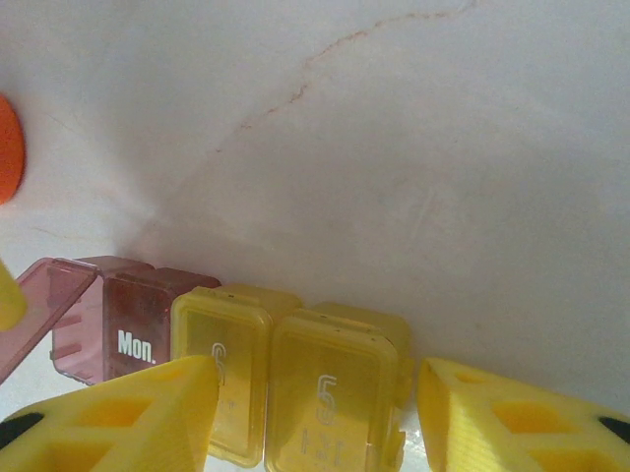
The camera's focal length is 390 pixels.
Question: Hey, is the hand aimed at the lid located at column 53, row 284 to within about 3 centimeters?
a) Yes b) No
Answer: b) No

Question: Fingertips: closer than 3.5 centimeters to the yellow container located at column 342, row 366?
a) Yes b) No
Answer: a) Yes

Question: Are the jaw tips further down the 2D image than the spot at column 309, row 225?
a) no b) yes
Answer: b) yes

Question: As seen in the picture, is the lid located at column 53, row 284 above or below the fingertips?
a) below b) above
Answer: b) above

